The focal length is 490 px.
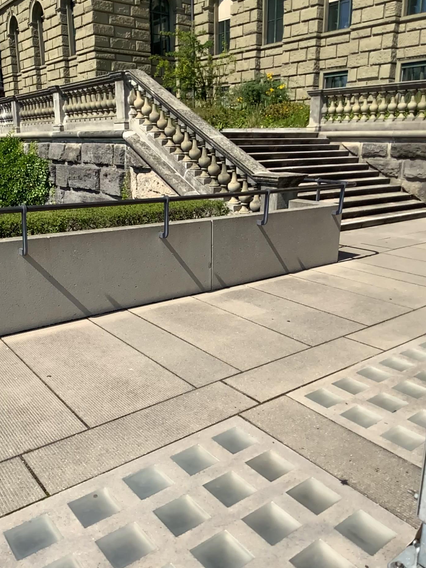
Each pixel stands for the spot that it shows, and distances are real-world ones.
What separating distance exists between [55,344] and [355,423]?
90.5 inches

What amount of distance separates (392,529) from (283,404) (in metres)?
1.10

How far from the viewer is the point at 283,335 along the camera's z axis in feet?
13.3

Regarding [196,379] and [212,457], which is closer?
[212,457]

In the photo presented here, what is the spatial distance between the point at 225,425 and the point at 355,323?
1947 millimetres

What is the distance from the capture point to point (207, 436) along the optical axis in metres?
2.64

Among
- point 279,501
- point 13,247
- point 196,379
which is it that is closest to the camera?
point 279,501

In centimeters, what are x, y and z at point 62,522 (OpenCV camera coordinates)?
(-63, 99, 204)

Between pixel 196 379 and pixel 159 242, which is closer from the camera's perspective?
pixel 196 379

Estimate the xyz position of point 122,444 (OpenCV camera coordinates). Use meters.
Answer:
(-0.48, 0.84, 2.57)

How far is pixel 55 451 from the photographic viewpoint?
2.50m

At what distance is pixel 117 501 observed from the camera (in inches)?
85.2

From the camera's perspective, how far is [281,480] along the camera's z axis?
7.55 ft

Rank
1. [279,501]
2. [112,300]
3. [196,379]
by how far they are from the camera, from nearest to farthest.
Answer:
[279,501] < [196,379] < [112,300]

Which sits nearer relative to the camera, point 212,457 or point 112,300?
point 212,457

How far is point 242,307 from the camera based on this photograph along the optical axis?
15.5 feet

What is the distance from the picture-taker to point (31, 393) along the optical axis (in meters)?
3.07

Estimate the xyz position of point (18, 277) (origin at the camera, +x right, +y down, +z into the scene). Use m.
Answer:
(-1.59, -0.05, 3.96)

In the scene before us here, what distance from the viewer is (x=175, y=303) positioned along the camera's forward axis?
484cm

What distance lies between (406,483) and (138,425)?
4.60 feet

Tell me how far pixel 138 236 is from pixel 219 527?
3100mm

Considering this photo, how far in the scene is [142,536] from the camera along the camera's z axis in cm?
197

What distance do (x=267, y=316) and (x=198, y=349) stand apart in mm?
937
